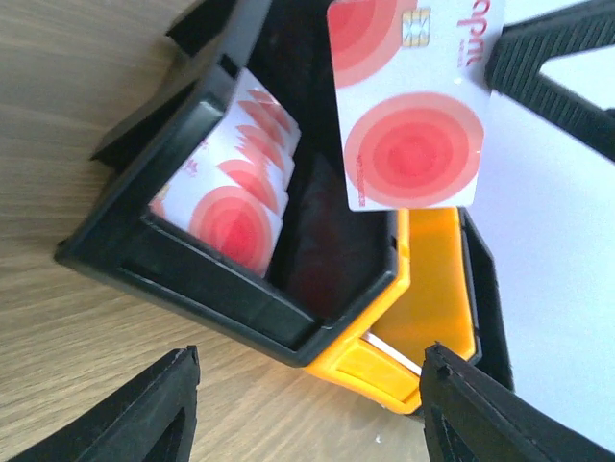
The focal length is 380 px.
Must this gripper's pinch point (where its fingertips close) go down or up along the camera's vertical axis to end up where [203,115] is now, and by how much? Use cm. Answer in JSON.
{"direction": "up", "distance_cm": 6.7}

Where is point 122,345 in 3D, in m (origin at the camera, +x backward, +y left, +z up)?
(-0.145, 0.071, -0.043)

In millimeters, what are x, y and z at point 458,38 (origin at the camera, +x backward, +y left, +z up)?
(-119, -49, 63)

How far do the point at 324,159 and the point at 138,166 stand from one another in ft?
0.568

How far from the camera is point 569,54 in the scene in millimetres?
111

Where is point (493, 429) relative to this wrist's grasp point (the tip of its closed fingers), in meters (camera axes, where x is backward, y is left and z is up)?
(0.033, -0.030, 0.002)

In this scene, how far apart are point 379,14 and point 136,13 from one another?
138 mm

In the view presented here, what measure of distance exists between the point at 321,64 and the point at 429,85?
0.542 ft

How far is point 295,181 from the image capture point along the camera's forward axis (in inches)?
10.24

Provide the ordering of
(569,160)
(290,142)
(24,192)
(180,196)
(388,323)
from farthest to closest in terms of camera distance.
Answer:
(569,160) → (388,323) → (290,142) → (180,196) → (24,192)

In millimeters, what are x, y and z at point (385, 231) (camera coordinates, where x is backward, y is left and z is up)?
(-186, -39, 2)

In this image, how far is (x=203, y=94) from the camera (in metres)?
0.103

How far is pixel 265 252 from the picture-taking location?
0.206m

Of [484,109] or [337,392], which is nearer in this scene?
[484,109]

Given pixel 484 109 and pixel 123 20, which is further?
pixel 123 20

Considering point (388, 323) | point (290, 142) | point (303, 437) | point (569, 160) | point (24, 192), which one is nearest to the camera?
point (24, 192)

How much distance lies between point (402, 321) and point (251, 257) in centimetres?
14.1

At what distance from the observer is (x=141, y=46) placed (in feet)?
0.616

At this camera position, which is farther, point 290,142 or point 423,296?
point 423,296

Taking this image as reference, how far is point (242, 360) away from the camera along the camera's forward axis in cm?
19.2

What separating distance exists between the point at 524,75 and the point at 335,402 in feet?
0.696

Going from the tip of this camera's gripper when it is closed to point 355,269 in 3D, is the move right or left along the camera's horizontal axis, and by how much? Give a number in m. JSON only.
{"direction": "right", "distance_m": 0.023}

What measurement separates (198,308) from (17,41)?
12.1 cm

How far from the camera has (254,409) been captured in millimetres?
190

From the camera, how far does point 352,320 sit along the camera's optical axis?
0.587ft

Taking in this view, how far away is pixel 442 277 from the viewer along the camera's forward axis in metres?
0.289

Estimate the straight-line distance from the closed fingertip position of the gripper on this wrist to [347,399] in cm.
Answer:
18.4
